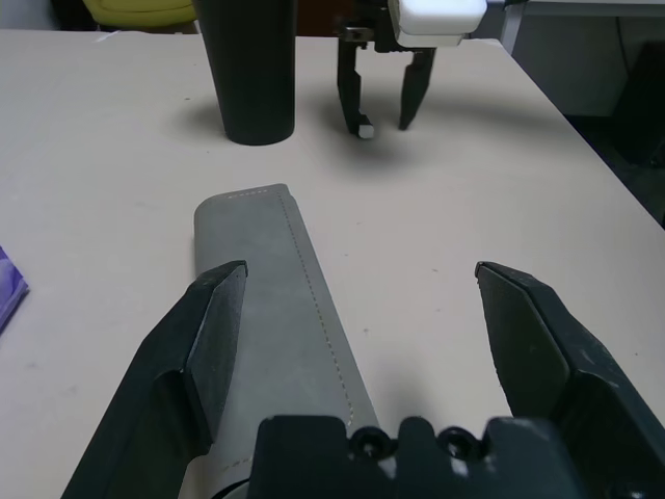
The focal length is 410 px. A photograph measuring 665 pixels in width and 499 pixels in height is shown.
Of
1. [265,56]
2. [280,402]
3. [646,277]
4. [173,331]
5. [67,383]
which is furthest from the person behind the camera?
[265,56]

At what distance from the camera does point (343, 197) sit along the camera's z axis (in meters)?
0.279

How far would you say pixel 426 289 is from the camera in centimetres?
21.2

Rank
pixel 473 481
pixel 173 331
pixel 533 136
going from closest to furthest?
pixel 473 481
pixel 173 331
pixel 533 136

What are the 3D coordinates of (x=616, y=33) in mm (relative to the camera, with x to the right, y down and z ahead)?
(1262, -964, 1809)

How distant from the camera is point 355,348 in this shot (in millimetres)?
184

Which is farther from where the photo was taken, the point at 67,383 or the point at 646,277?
the point at 646,277

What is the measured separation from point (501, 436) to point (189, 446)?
0.061 m

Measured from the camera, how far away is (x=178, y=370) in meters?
0.076

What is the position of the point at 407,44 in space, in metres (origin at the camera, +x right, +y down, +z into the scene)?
(0.044, -0.122, 0.241)

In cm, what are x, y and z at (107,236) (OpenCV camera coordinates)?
(-13.6, -0.8, 24.6)

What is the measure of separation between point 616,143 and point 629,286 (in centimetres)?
221.1

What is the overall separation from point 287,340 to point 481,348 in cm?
9.0

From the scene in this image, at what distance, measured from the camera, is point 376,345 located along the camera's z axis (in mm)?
185

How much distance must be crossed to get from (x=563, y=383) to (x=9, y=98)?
0.542m

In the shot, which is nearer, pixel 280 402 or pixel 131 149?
pixel 280 402

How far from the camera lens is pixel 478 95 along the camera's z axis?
427 millimetres

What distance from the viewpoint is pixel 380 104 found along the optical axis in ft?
1.335

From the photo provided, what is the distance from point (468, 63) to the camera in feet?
1.686

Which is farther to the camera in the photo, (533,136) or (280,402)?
(533,136)

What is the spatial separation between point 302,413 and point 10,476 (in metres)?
0.108

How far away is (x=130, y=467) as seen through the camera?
2.50 inches

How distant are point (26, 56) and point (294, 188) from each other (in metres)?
0.499
